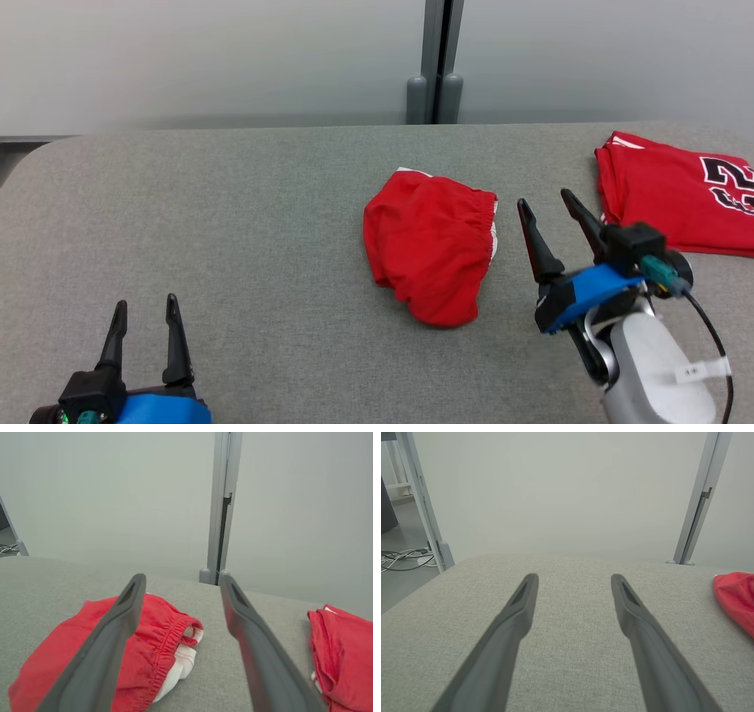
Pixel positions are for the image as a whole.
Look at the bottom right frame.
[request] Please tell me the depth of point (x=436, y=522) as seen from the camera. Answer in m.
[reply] 0.83 metres
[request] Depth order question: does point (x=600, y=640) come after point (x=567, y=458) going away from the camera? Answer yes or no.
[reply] no
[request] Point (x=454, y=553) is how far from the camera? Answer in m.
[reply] 0.89 metres
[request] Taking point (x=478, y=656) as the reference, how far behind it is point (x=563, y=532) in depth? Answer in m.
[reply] 0.66 metres
